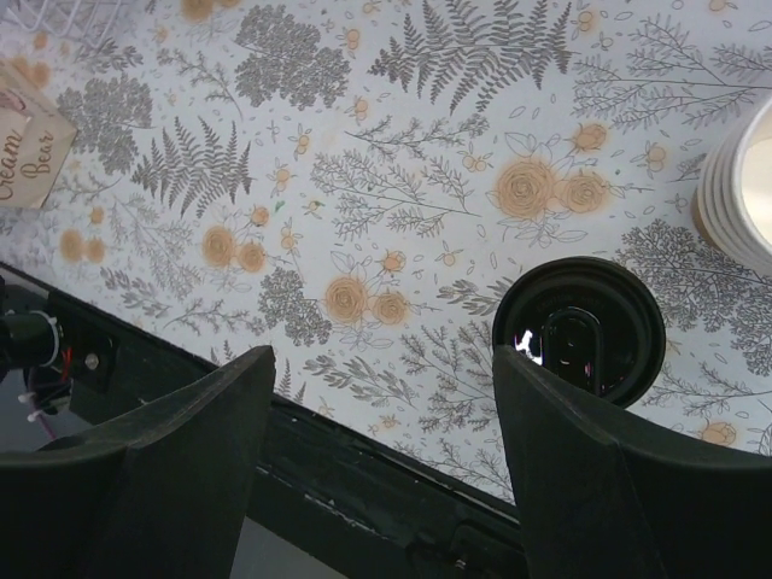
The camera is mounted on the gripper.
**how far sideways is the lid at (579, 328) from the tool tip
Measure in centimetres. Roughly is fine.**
10 right

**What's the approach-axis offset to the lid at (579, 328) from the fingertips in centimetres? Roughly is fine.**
6

